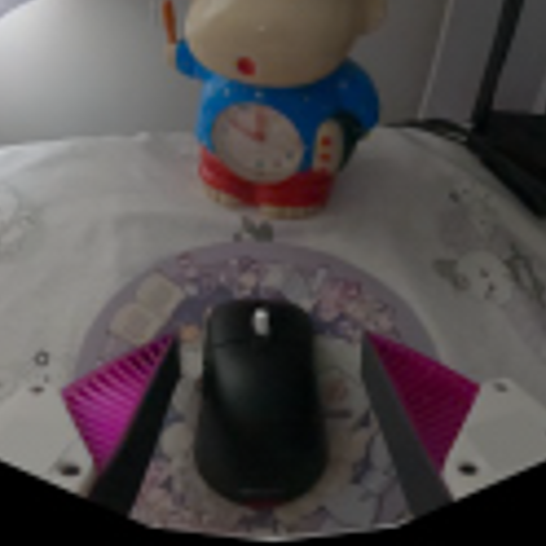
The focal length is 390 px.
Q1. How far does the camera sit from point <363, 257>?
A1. 28.0 cm.

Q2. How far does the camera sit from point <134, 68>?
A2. 50.3 cm.

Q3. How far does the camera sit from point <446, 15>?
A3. 44.4 cm.

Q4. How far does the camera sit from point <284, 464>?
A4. 17.1 cm.

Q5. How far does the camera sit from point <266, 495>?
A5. 16.6 cm.

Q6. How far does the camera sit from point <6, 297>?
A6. 23.1 cm.

